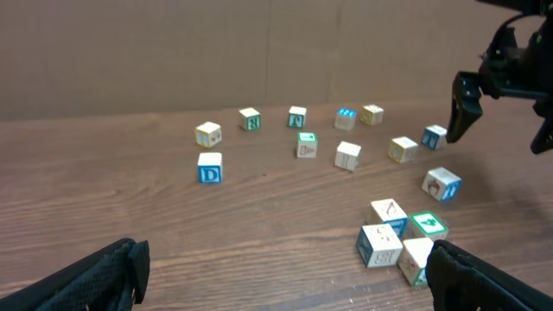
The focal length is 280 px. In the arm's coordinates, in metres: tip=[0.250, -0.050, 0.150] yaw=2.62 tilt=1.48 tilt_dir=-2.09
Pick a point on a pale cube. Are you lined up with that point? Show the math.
Pale cube: at (417, 246)
Where the gripper would land, going straight down: below the picture
Offset right in the picture ~ 0.142 m
Offset up in the picture ~ 0.121 m
Picture right, in the arm's axes = (cos(yaw), sin(yaw)) = (cos(2.62), sin(2.62)) = (-0.867, 0.498)
Picture up, in the arm's axes = (-sin(yaw), cos(yaw)) = (-0.498, -0.867)
Move = offset right * picture right + offset up * picture up = 0.142 * (-0.867, 0.498) + 0.121 * (-0.498, -0.867) = (-0.183, -0.034) m
New position = tip + move = (0.250, -0.050) + (-0.183, -0.034) = (0.067, -0.084) m
Length of the move = sqrt((-0.183)**2 + (-0.034)**2) = 0.186 m
Lined up (within 0.02 m)? 0.186 >= 0.02, so no
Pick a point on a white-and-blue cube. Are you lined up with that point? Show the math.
White-and-blue cube: at (210, 160)
Where the gripper would land, going straight down: below the picture
Offset right in the picture ~ -0.085 m
Offset up in the picture ~ 0.256 m
Picture right, in the arm's axes = (cos(yaw), sin(yaw)) = (cos(2.62), sin(2.62)) = (-0.867, 0.498)
Picture up, in the arm's axes = (-sin(yaw), cos(yaw)) = (-0.498, -0.867)
Move = offset right * picture right + offset up * picture up = -0.085 * (-0.867, 0.498) + 0.256 * (-0.498, -0.867) = (-0.054, -0.264) m
New position = tip + move = (0.250, -0.050) + (-0.054, -0.264) = (0.196, -0.314) m
Length of the move = sqrt((-0.054)**2 + (-0.264)**2) = 0.269 m
Lined up (within 0.02 m)? 0.269 >= 0.02, so no
